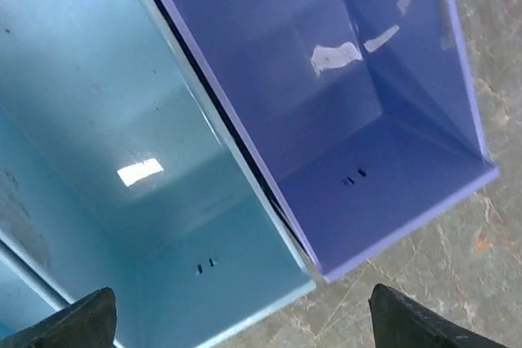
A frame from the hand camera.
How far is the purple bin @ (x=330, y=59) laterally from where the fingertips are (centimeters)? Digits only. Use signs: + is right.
3.8

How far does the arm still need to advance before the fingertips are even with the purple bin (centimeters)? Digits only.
10.8

